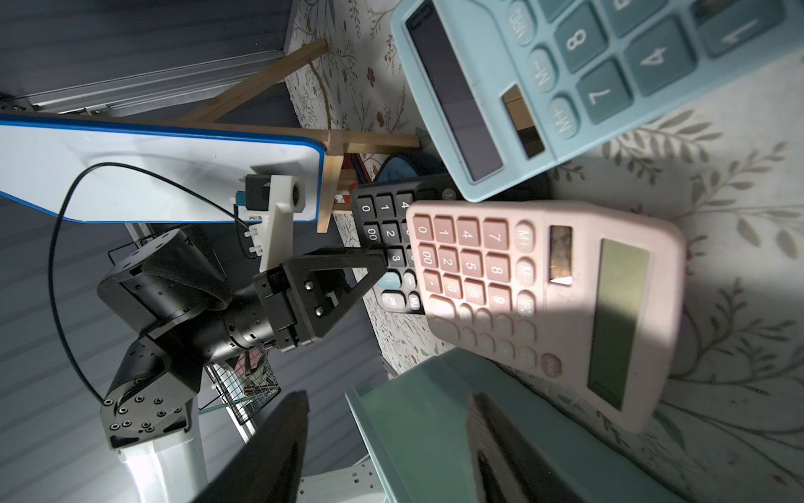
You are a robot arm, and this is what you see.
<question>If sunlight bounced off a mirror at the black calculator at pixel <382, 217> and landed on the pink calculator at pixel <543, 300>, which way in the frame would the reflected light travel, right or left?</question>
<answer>right</answer>
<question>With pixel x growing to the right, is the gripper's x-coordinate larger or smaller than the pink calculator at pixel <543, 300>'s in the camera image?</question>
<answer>smaller</answer>
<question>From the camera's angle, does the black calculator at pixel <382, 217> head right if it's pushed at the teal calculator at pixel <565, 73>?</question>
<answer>yes</answer>
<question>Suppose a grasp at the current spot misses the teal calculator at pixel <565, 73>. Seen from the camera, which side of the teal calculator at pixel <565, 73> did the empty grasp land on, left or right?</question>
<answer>left</answer>
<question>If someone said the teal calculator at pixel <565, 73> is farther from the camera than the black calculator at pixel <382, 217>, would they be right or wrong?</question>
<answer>wrong</answer>
